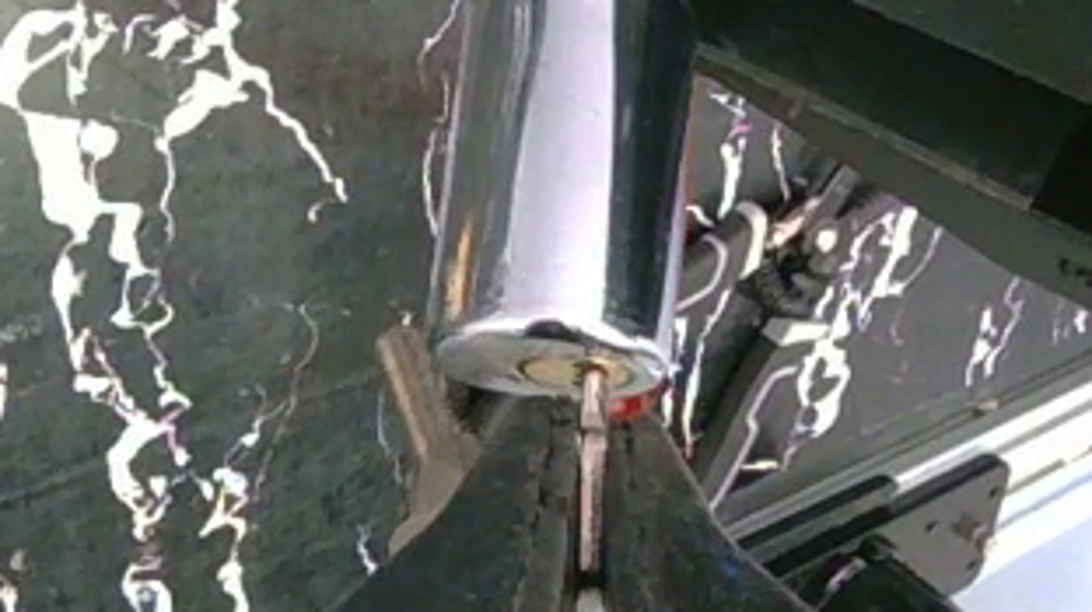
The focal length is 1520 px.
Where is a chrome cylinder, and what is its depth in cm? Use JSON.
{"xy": [568, 113], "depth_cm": 14.4}
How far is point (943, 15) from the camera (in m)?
0.14
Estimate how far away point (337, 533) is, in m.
0.41
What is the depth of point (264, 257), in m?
0.35
